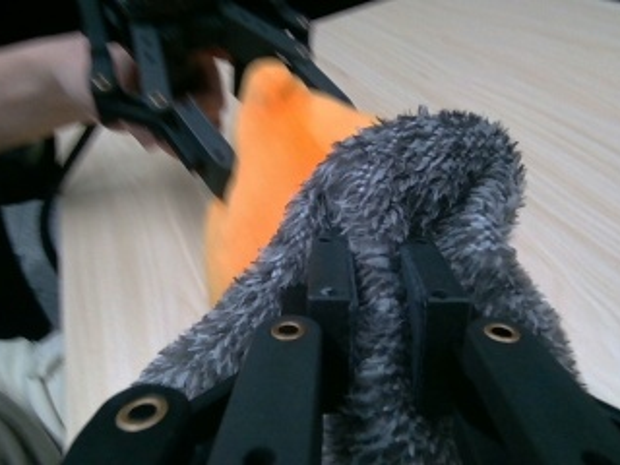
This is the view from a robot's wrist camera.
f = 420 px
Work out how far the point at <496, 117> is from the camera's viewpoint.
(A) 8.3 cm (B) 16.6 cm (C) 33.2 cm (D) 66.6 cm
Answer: (C) 33.2 cm
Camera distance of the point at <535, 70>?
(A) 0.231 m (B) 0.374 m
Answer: (B) 0.374 m
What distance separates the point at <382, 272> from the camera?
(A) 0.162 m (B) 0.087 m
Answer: (B) 0.087 m
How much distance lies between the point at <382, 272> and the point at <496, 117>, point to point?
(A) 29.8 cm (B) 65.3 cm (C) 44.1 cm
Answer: (A) 29.8 cm
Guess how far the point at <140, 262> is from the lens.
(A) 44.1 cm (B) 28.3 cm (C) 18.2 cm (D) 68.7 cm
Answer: (B) 28.3 cm
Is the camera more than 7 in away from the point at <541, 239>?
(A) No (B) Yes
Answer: (B) Yes
